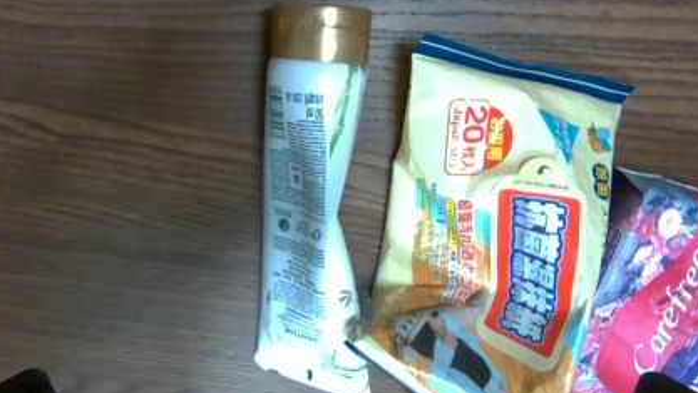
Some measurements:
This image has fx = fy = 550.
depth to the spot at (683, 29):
12.4in
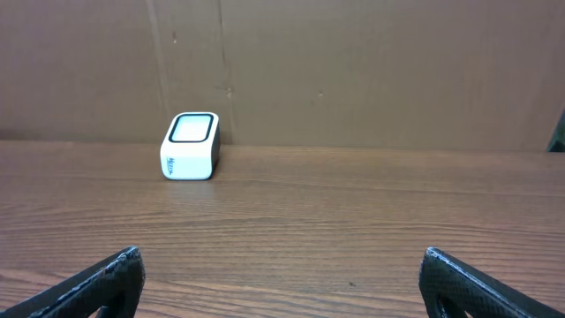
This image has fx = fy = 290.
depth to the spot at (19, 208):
17.3in
